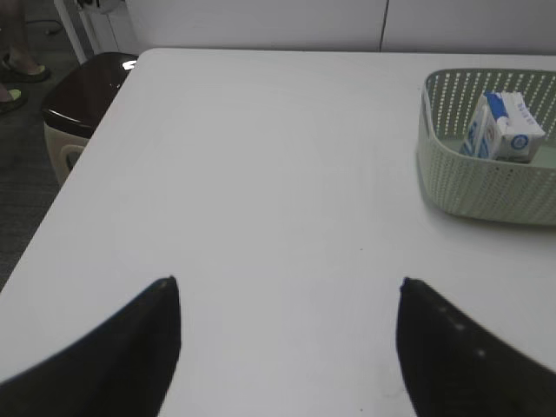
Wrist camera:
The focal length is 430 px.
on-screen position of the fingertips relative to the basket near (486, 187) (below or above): Below.
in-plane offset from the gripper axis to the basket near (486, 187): Right by 7 inches, down by 2 inches.
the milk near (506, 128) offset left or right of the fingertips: Right by 8 inches.
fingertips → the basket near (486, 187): 12 inches.
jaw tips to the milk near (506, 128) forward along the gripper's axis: 11 inches.
